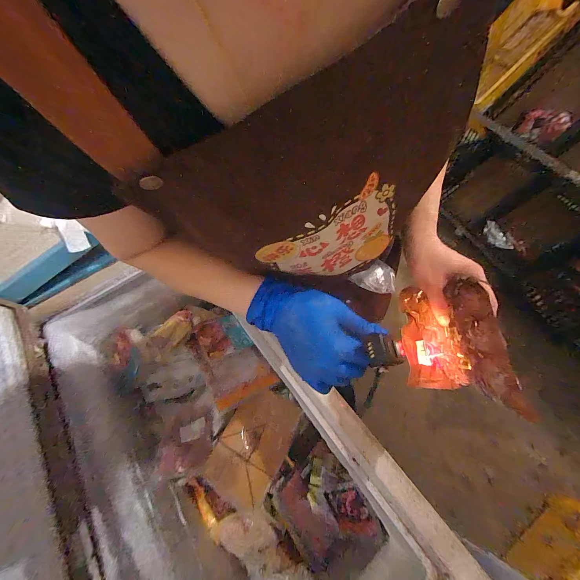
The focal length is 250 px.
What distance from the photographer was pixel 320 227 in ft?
0.704

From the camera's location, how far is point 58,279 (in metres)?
0.544

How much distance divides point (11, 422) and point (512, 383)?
0.662 m

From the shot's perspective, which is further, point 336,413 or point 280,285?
point 336,413

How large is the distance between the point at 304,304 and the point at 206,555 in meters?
0.782

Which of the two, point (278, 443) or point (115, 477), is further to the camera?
point (278, 443)

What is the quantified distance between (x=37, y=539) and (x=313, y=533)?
0.561 m

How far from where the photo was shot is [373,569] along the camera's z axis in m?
0.468

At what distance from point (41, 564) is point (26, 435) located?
0.544ft

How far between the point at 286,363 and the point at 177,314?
40.7 centimetres

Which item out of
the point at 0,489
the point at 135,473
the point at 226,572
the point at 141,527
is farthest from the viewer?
the point at 226,572

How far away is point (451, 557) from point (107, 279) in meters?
0.804

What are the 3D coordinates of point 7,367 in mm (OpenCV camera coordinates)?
(-465, 128, 414)

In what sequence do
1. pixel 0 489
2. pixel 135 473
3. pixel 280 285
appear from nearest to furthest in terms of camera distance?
pixel 280 285 → pixel 0 489 → pixel 135 473

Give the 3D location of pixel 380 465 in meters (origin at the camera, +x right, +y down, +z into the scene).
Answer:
(0.149, 0.289, 0.415)

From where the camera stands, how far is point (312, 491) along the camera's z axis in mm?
658

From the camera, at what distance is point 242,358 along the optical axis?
76.3 cm

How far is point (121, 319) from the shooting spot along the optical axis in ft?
2.217

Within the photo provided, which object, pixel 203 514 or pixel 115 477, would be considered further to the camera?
pixel 203 514

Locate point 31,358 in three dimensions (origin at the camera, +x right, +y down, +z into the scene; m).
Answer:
(-0.474, 0.125, 0.461)

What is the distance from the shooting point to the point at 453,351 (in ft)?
1.087

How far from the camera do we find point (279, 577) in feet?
1.988

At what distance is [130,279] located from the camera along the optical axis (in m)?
0.613
